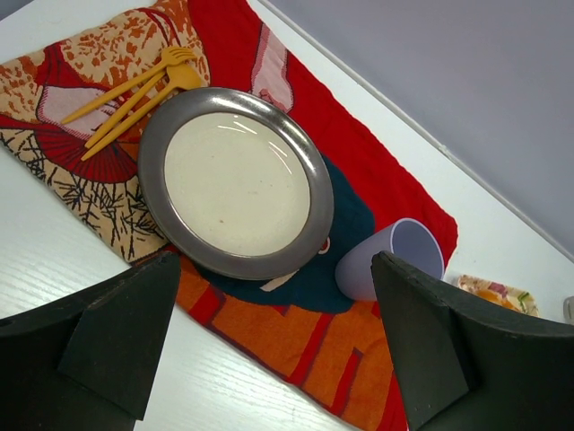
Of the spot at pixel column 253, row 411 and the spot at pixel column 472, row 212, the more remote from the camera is the spot at pixel column 472, row 212.
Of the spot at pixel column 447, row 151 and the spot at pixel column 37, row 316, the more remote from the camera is the spot at pixel column 447, row 151.
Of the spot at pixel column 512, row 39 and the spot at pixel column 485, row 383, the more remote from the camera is the spot at pixel column 512, row 39.
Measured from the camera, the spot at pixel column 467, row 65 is 552 mm away.
